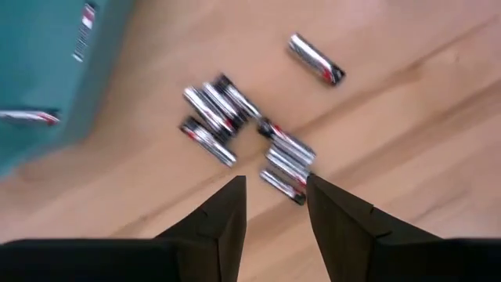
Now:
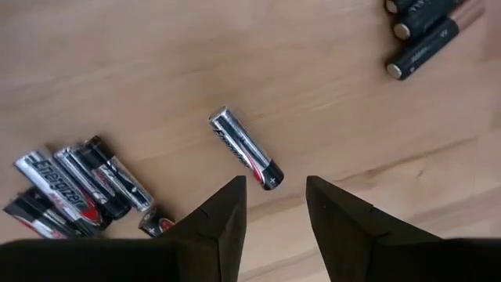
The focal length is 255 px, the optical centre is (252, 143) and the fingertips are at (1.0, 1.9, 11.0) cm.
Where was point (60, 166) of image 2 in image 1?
[206, 95]
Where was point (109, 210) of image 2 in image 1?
[236, 121]
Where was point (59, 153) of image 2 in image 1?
[203, 85]
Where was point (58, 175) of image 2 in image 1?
[205, 100]
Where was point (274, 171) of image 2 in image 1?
[337, 68]
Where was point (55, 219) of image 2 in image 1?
[206, 132]
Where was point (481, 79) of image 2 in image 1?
out of view
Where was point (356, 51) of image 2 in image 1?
out of view
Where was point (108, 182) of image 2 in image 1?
[233, 101]
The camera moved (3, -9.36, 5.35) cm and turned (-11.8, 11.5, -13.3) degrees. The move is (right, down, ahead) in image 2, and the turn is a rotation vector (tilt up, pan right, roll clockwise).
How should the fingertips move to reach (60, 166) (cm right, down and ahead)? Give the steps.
In image 1: (206, 95)
Lens distortion: small
Corrected for the turn = (206, 95) rotated by (11.8, -11.5, 13.3) degrees = (166, 16)
Parallax in y = 16 - 166 = -150 px
Pixels from centre = 16 - 143 = -127 px
Depth = (focal length * move down - pixels from centre * move ahead) / parallax = (255 * (-9.36) - (-127) * 5.35) / (-150) = (-2386.8 - (-679.45)) / (-150) = -1707.35 / (-150) = 11.4 cm
Right of the camera = (x - centre x) * depth / focal length = (60 - 252) * 11.4 / 255 = -8.6 cm
Down from the camera = (y - centre y) * depth / focal length = (166 - 143) * 11.4 / 255 = 1.0 cm
From the fingertips = (right, down, depth) - fingertips = (-8.6, 1.0, 11.4) - (1.0, 1.9, 11.0) = (-9.6, -0.9, 0.4) cm
Between the fingers? no
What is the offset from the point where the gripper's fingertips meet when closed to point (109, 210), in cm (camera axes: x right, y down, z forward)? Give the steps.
In image 1: (236, 121)
Lens distortion: small
Corrected for the turn = (236, 121) rotated by (11.8, -11.5, 13.3) degrees = (194, 55)
Parallax in y = 55 - 210 = -155 px
Pixels from centre = 55 - 143 = -88 px
Depth = (focal length * move down - pixels from centre * move ahead) / parallax = (255 * (-9.36) - (-88) * 5.35) / (-155) = (-2386.8 - (-470.8)) / (-155) = -1916 / (-155) = 12.4 cm
Right of the camera: about -7.1 cm
Down from the camera: about 3.3 cm
From the fingertips = (right, down, depth) - fingertips = (-7.1, 3.3, 12.4) - (1.0, 1.9, 11.0) = (-8.1, 1.4, 1.4) cm
Between the fingers? no
